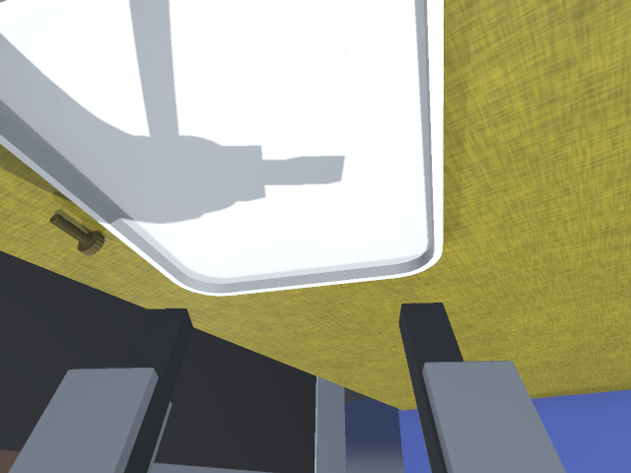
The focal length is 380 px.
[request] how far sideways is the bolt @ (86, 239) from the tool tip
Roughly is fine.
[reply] Roughly 168mm to the left.
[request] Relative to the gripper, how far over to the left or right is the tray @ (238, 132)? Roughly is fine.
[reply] My estimate is 36mm to the left.
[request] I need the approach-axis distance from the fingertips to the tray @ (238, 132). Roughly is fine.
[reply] About 116mm along the axis.
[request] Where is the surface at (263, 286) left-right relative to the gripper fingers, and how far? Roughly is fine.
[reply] I'd say 41mm to the left.
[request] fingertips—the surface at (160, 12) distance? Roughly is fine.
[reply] 137mm away.
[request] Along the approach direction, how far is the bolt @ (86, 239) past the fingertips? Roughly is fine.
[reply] Around 141mm to go.
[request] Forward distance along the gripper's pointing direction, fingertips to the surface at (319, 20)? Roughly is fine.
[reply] Looks like 96mm.
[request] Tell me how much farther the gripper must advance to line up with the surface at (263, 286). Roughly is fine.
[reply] About 163mm, forward only.
